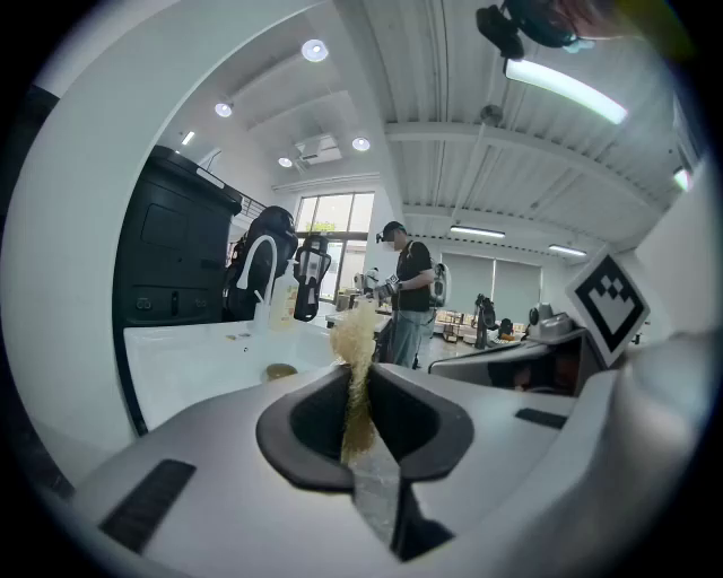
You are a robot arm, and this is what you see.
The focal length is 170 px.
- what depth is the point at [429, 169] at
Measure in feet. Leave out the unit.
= 7.0
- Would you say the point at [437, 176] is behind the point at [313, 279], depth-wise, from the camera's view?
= yes
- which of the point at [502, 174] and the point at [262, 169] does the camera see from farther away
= point at [262, 169]
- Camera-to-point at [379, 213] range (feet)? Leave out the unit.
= 16.6
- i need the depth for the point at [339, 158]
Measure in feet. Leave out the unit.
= 16.2
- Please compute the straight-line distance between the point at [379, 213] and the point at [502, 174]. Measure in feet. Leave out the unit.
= 12.2
